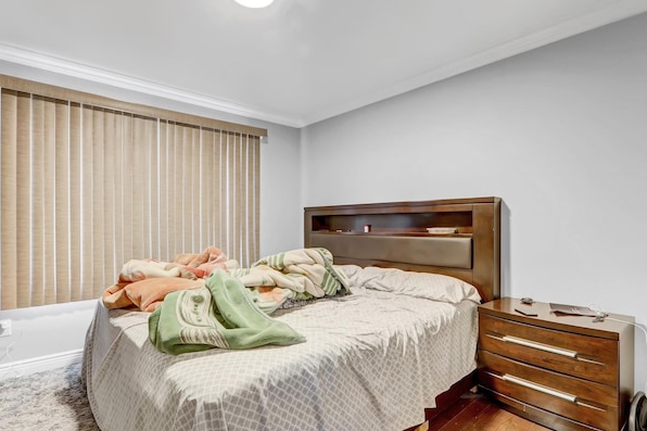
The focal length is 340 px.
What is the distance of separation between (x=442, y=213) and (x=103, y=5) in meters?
2.82

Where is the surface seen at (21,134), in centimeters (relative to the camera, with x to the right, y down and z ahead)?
(-231, -62, 257)

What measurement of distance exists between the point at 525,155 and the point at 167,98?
10.4 feet

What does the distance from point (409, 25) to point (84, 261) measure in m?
3.10

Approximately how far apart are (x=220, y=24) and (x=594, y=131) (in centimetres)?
251

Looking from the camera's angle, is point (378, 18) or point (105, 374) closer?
point (105, 374)

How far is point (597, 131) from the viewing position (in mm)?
2235

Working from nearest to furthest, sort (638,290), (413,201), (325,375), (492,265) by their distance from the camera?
(325,375) < (638,290) < (492,265) < (413,201)

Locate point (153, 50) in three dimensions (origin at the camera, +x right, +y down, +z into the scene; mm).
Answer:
(-1279, -1240, 2568)

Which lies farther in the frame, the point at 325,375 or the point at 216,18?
the point at 216,18

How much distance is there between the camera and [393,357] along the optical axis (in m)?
1.70

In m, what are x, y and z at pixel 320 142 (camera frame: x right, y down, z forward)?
(-0.04, -0.89, 4.22)

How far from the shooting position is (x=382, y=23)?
7.44 ft

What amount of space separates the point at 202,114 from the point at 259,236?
4.81 ft

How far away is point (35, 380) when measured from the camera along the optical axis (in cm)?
245

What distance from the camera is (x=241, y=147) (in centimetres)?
384

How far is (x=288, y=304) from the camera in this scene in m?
2.18

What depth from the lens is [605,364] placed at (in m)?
1.82

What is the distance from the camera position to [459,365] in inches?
84.7

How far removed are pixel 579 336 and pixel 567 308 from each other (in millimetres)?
326

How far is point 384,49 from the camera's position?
2.61 m

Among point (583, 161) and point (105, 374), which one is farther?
point (583, 161)

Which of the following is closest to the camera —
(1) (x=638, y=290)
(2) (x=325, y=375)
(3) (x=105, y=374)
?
(2) (x=325, y=375)
